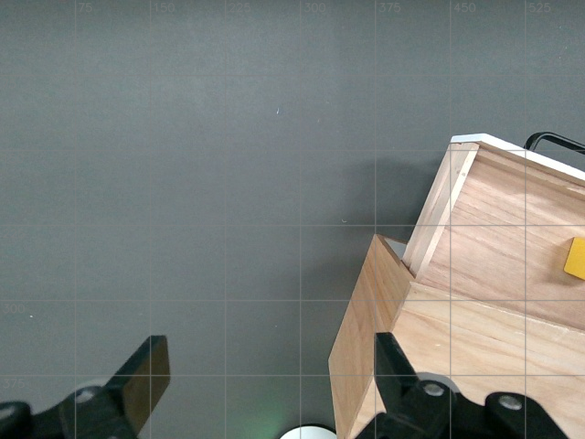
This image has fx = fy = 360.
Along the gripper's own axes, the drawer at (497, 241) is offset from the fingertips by 27.9 cm to the right, 1.1 cm up and 30.7 cm forward.
